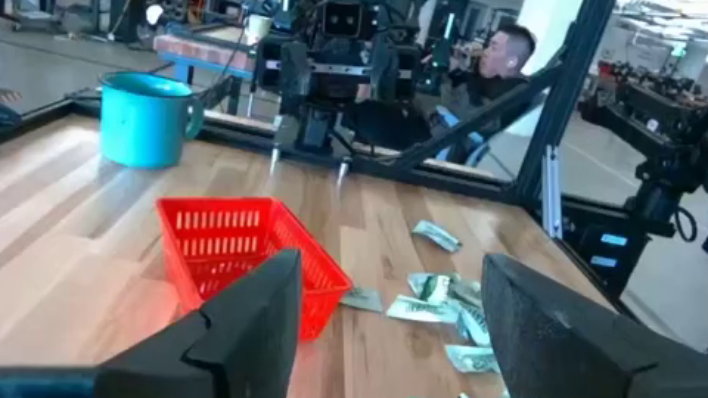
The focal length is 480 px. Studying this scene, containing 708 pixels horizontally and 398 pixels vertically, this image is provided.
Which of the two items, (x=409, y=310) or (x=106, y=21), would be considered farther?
(x=106, y=21)

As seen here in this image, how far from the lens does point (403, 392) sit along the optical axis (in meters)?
0.340

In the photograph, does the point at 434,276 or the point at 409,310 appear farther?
the point at 434,276

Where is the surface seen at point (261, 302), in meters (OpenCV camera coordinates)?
(-0.015, 0.017, 0.079)

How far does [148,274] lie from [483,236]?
0.424 metres

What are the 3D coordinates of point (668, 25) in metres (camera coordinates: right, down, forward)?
(2.161, -1.189, 3.226)

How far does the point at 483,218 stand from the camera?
710 millimetres

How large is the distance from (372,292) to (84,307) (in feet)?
0.782

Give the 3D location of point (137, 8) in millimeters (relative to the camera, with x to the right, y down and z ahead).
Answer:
(-1826, -1614, 4005)

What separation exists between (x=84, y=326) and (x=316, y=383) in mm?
163

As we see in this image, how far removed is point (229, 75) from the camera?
181.0cm

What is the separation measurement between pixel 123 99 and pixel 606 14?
643 mm

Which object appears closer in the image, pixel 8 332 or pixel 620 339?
pixel 620 339

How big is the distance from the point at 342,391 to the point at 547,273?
35.8 centimetres

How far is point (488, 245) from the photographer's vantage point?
2.036 ft

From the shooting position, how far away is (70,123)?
0.672 metres

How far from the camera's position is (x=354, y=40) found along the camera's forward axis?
1.837 ft

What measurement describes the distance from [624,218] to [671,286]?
8.954 ft

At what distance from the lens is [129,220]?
1.541 feet

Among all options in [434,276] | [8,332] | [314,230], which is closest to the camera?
[8,332]

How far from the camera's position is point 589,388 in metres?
0.068

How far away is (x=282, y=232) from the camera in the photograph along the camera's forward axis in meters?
0.433

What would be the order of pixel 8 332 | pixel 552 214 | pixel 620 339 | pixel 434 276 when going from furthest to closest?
pixel 552 214 > pixel 434 276 > pixel 8 332 > pixel 620 339
